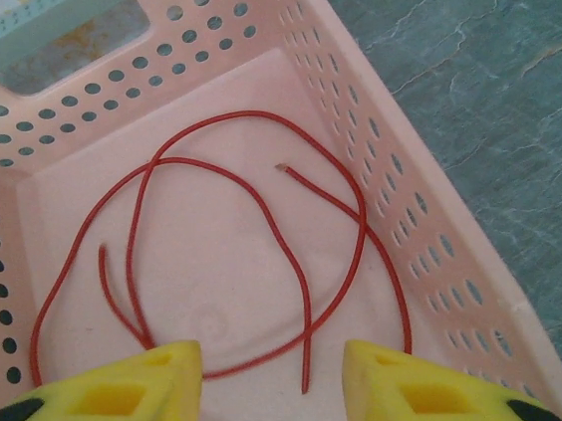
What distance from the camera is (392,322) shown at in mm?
175

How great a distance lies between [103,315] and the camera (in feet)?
0.679

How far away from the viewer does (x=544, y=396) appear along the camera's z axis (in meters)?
0.097

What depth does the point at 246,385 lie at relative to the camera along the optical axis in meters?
0.182

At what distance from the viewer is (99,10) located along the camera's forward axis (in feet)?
0.561

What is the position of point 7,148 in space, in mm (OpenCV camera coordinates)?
(-156, -35, 216)

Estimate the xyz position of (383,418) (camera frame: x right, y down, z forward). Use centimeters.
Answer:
(1.7, 3.4, 6.4)

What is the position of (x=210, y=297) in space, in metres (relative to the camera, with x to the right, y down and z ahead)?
(-0.036, 0.044, 0.197)

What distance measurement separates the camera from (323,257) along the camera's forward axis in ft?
0.621

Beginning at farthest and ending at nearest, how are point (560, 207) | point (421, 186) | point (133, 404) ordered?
point (560, 207) > point (421, 186) > point (133, 404)

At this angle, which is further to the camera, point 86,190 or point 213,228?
point 86,190

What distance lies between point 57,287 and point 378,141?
19.0 cm

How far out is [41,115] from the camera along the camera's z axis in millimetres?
206

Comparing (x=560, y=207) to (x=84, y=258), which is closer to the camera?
(x=560, y=207)

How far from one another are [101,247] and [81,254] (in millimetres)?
14

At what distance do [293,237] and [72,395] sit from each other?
0.455ft

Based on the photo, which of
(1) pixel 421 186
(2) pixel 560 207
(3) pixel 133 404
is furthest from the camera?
(2) pixel 560 207

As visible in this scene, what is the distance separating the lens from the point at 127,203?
0.728 ft

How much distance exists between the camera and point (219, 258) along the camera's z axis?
0.201 metres

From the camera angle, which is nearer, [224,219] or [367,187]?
[367,187]

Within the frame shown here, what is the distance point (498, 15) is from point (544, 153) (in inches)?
3.17

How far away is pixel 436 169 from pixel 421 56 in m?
0.129
